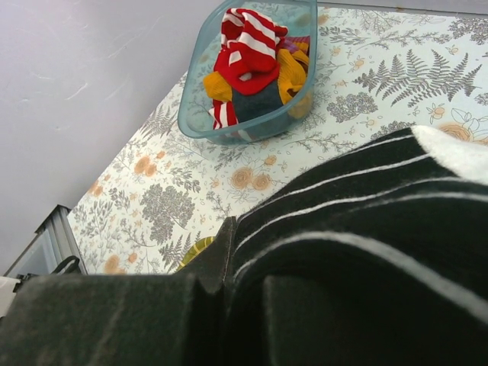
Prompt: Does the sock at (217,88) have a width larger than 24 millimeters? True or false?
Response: True.

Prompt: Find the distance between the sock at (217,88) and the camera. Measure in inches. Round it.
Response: 20 inches.

